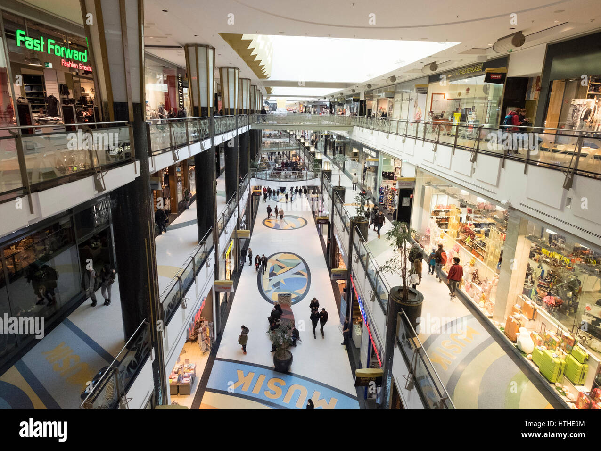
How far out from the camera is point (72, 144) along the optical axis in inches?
166

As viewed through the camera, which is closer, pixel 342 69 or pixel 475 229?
pixel 475 229

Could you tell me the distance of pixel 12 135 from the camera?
3.28m

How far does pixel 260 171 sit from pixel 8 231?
88.5 ft

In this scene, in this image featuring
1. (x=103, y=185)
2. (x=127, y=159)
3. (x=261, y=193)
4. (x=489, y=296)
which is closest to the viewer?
(x=103, y=185)

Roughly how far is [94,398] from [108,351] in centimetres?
247

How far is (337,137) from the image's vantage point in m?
35.6

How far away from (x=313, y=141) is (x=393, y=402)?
46.0 metres

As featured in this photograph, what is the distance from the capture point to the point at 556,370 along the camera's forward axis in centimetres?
650

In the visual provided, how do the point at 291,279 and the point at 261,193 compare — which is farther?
the point at 261,193

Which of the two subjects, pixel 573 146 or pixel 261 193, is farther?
pixel 261 193

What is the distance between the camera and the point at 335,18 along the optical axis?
7754 millimetres

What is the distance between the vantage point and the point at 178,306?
26.9 feet

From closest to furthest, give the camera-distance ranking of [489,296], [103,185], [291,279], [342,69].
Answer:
[103,185]
[489,296]
[291,279]
[342,69]

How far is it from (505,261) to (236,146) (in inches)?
564

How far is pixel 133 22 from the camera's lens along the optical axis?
606 centimetres

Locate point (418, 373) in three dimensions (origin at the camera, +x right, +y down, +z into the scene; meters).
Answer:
(1.98, 2.48, 5.83)

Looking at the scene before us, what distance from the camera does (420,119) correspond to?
18110 mm

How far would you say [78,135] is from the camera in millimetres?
4295

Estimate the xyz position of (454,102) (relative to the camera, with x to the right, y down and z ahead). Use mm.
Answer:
(6690, -5350, 15077)

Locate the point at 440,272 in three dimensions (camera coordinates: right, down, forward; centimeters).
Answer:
(439, 148, 1086)

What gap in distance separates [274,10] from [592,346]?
29.6 ft

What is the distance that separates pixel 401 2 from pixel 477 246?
7.13 m
